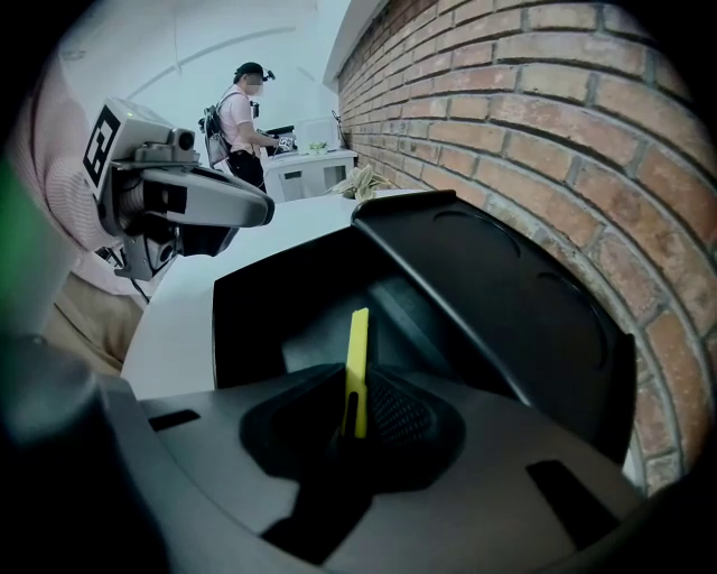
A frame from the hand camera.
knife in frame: Y
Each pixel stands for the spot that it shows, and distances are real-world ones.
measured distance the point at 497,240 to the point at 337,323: 163 mm
